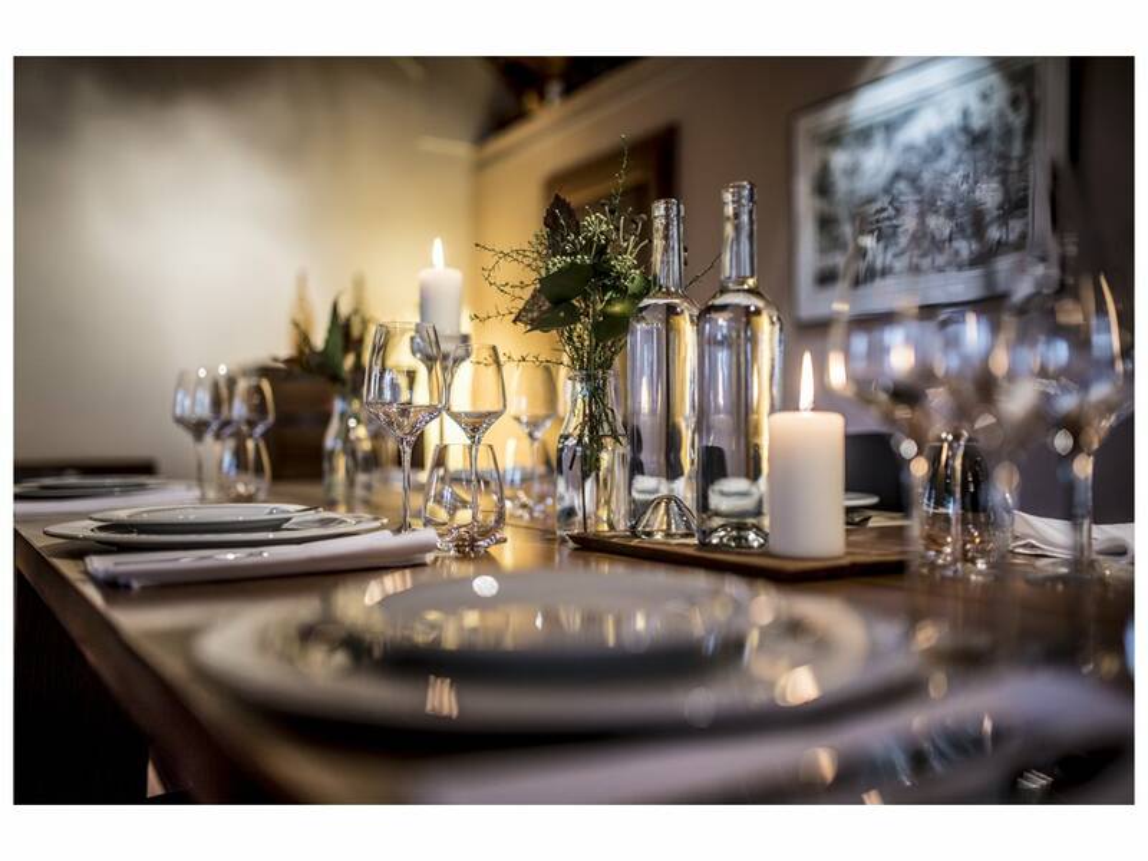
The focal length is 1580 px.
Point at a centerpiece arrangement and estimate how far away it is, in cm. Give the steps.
Position in the image: (587, 332)
Endpoints: (561, 197), (593, 530)
Span in the image = √((593 - 561)² + (530 - 197)²) = 335 px
Actual span ≈ 28.2 cm
Depth = focal length × actual span / span in the image = 1580 × 28.2 / 335 = 133.0 cm
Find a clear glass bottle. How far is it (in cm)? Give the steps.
Position in the image: (735, 386)
Endpoints: (729, 547), (744, 182)
Span in the image = √((744 - 729)² + (547 - 182)²) = 365 px
Actual span ≈ 27.2 cm
Depth = focal length × actual span / span in the image = 1580 × 27.2 / 365 = 117.7 cm
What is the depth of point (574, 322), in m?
1.331
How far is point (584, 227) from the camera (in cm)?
133.7
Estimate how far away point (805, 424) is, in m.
1.117
